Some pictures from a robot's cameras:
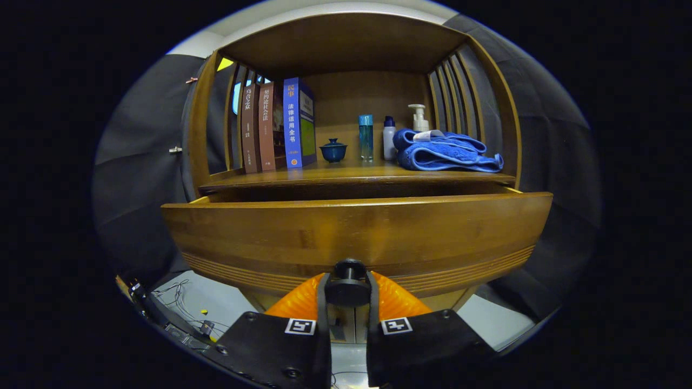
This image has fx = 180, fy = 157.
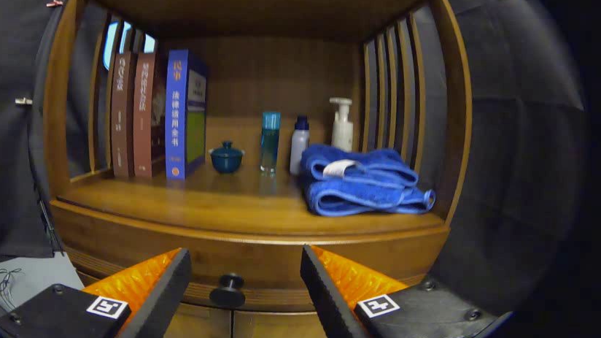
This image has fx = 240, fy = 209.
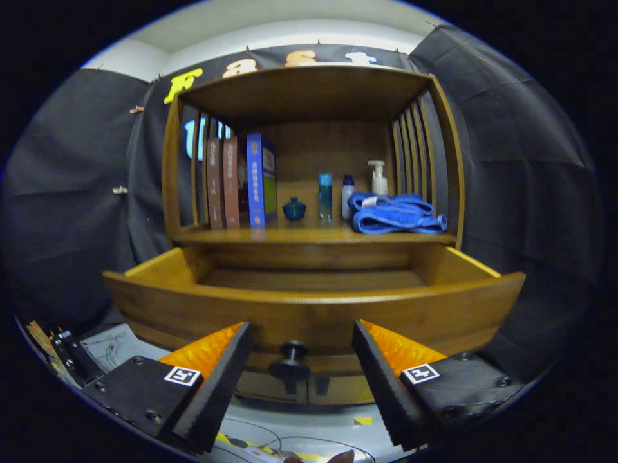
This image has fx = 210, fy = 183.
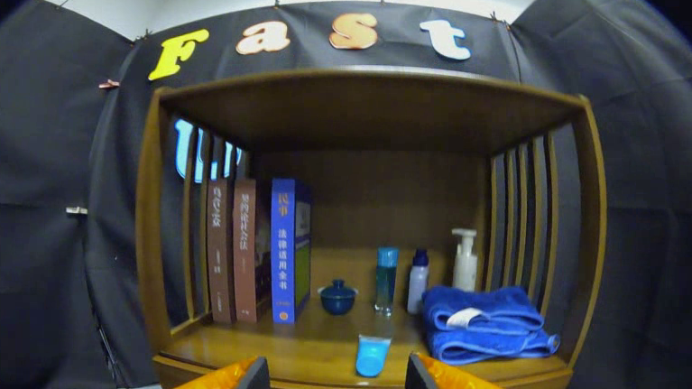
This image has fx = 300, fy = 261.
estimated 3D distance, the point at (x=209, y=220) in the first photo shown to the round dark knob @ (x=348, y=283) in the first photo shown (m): 0.153
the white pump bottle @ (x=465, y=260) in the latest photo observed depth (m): 0.490
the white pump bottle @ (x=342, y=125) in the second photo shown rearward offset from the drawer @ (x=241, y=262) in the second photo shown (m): 0.251
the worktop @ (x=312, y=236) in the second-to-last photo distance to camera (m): 0.362
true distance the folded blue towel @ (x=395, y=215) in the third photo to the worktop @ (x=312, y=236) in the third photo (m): 0.153
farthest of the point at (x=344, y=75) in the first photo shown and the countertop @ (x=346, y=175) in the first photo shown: point at (x=344, y=75) in the first photo shown
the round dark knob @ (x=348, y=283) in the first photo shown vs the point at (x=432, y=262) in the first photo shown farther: point at (x=432, y=262) in the first photo shown
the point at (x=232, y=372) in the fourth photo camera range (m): 0.103
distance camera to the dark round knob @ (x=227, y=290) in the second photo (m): 0.202
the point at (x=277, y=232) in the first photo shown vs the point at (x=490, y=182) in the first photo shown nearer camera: point at (x=277, y=232) in the first photo shown
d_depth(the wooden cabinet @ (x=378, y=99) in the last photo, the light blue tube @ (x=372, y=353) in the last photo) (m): 0.053
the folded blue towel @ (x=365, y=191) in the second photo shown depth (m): 0.287
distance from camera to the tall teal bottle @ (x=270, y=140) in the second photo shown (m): 0.461
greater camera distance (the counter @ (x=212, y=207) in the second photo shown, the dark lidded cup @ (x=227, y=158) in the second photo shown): dark lidded cup
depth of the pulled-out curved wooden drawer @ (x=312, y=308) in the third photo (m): 0.160
